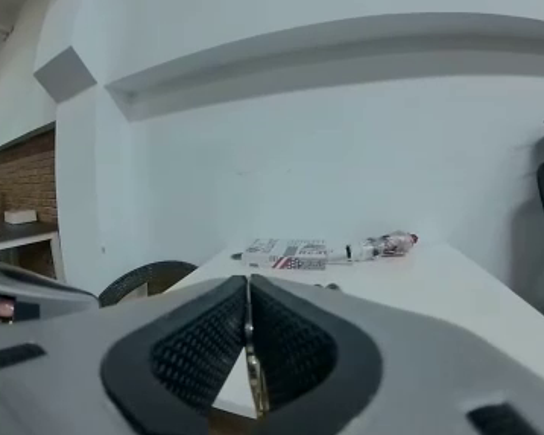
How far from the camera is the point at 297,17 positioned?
0.535m

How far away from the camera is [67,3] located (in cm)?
52.7

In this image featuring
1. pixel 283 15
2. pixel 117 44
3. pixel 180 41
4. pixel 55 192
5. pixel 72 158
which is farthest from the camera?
pixel 55 192

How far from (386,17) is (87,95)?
124.2 cm

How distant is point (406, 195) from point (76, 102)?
4.797 ft

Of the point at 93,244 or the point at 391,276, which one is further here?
the point at 93,244

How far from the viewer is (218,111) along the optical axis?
81.6 centimetres

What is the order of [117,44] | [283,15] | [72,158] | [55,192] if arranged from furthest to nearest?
1. [55,192]
2. [72,158]
3. [117,44]
4. [283,15]

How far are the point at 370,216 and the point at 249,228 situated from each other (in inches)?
17.04

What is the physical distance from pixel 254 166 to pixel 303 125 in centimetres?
23.2

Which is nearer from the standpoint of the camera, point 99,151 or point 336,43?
point 336,43

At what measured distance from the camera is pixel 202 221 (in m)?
0.922

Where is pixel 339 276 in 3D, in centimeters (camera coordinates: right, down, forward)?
(18.2, 16.0, 62.6)

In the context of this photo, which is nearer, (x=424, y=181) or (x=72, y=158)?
(x=424, y=181)

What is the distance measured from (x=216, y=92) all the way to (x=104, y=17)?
72.0 cm

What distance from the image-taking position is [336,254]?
708mm

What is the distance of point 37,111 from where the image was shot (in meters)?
0.965

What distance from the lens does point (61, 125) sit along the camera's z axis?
2.708 ft

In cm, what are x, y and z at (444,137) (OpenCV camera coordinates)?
(59.2, -23.9, 65.9)

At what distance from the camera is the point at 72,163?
0.832 m

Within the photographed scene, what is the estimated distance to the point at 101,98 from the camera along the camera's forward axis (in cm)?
75.4

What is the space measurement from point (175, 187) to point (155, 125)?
12.06 inches

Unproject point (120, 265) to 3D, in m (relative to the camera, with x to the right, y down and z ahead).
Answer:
(-0.679, 0.247, 0.937)
